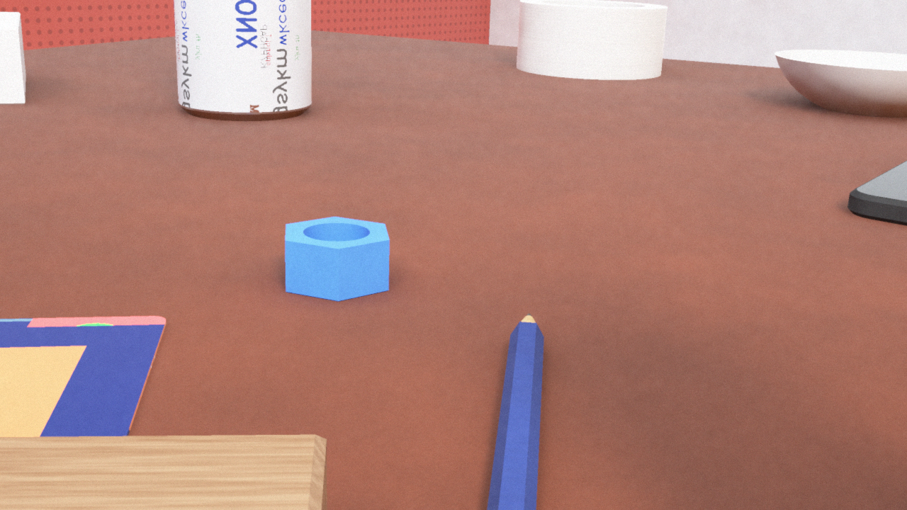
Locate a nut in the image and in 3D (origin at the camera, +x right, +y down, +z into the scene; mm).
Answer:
[336, 260], at (-28, 1, 239)

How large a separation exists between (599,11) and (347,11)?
3.362 meters

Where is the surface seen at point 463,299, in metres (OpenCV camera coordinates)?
(0.002, 0.011, 0.248)

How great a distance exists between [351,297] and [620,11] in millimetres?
484

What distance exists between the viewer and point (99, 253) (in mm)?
272

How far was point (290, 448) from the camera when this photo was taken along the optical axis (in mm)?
126

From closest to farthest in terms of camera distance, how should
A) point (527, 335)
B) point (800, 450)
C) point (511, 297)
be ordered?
point (800, 450), point (527, 335), point (511, 297)

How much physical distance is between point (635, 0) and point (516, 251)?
3.972 m

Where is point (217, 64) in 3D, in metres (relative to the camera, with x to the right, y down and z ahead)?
(-0.111, -0.090, 0.466)

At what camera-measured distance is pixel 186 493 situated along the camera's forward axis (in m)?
0.115

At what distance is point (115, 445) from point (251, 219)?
0.190 m

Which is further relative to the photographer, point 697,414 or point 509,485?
point 697,414

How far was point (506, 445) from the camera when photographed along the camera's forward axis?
0.161m

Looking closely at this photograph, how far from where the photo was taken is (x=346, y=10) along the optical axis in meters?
3.895

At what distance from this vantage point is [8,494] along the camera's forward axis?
0.114 meters

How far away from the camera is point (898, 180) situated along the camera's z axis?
0.362 meters

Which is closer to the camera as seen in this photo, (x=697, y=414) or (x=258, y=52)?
(x=697, y=414)

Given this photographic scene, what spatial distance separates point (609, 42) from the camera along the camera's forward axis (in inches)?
26.71
